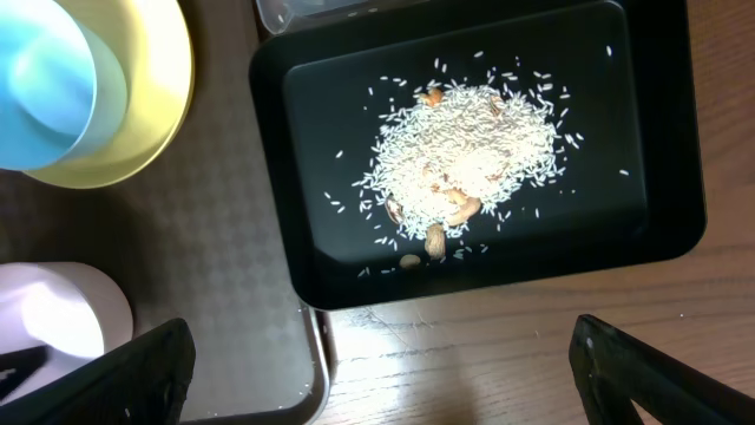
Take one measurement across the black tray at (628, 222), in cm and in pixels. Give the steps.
Physical span ≈ 27.6 cm
Opposite edges: (270, 173), (694, 108)
Apparent span = sqrt((694 - 270)^2 + (173 - 108)^2) = 429 px
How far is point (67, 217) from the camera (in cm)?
31.5
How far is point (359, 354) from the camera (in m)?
0.311
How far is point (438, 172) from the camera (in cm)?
28.1
